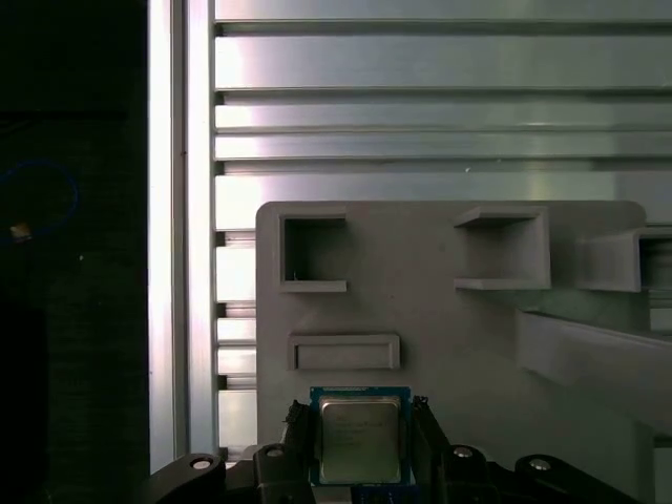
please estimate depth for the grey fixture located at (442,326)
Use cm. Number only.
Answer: 22.6
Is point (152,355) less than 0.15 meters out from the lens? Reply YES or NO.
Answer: NO
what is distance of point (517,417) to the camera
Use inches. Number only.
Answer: 8.9
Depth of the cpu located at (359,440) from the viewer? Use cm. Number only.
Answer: 14.2
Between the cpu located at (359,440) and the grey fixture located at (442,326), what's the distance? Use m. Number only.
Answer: 0.101
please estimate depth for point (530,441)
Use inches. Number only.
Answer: 8.9
